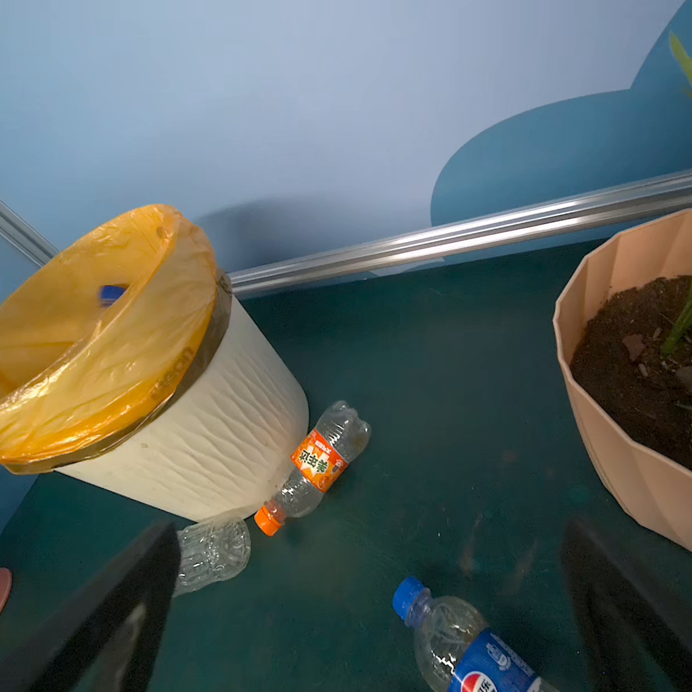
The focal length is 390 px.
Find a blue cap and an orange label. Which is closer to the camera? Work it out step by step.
Blue cap: pixel (413, 587), depth ≈ 33.6 cm
Orange label: pixel (316, 459), depth ≈ 43.4 cm
Depths: 33.6 < 43.4
Closer: blue cap
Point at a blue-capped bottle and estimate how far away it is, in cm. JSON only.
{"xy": [463, 657], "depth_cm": 28.3}
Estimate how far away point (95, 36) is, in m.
0.470
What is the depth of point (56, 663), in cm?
6.2
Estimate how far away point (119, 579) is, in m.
0.076
